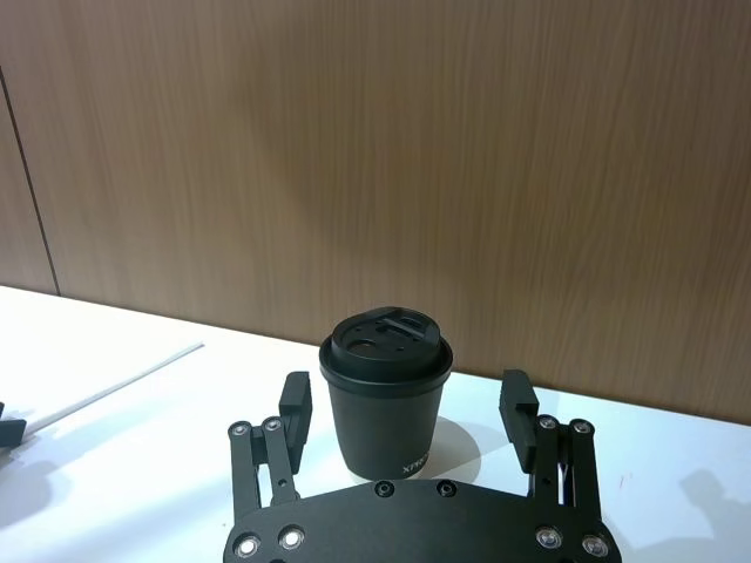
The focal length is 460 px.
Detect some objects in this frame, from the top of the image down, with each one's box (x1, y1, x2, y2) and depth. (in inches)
- black coffee cup: [319, 307, 453, 480], 10.8 in
- white stick: [23, 342, 204, 441], 15.6 in

